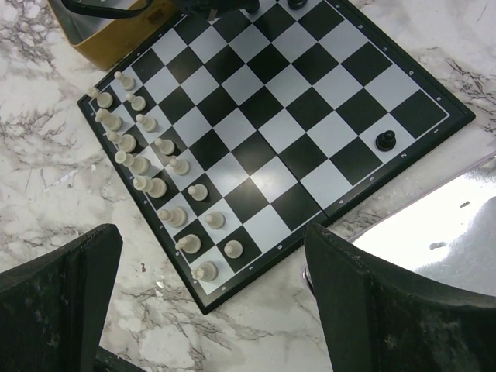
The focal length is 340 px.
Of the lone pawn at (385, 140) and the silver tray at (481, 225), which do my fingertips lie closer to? closer: the lone pawn
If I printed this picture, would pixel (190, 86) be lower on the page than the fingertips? no
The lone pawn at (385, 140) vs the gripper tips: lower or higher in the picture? higher
